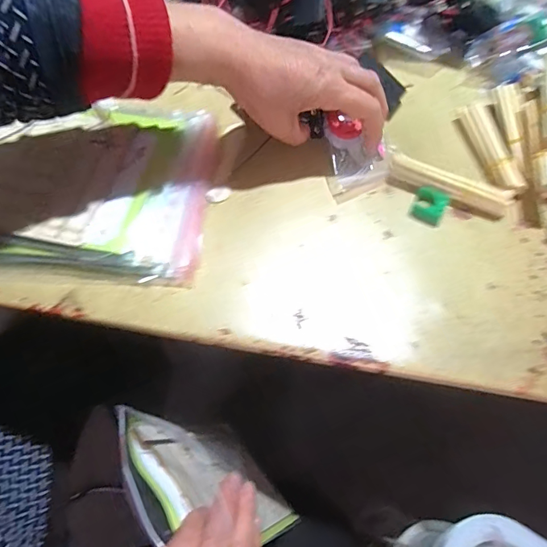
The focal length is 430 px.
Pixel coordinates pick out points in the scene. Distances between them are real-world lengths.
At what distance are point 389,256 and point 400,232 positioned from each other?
1.01 inches

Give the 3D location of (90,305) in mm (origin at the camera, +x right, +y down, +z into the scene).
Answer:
(-137, 24, 322)

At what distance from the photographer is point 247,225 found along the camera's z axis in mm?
361

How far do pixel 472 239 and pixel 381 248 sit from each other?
0.255 feet

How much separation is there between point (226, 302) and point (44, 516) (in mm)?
288

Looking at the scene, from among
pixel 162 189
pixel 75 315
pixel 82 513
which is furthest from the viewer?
pixel 82 513

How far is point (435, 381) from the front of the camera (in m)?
0.306

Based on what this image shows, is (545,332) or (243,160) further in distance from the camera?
(243,160)

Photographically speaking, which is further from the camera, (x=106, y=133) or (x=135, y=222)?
(x=106, y=133)

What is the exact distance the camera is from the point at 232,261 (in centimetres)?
34.4

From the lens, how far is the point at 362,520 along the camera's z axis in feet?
1.981

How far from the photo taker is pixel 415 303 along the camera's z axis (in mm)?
333

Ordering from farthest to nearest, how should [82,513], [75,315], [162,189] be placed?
[82,513] > [162,189] > [75,315]

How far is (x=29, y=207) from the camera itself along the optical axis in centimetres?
33.5

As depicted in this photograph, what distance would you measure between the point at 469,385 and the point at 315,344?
0.111m

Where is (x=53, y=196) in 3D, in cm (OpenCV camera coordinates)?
(-17.3, -6.1, 33.9)

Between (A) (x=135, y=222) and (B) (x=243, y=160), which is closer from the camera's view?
(A) (x=135, y=222)

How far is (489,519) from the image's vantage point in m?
0.343

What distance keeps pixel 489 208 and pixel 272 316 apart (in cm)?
20.9

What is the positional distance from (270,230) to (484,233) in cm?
17.9

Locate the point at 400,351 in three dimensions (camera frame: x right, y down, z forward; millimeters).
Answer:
(92, 56, 314)

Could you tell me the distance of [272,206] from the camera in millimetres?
371

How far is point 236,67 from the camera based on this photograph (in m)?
0.306
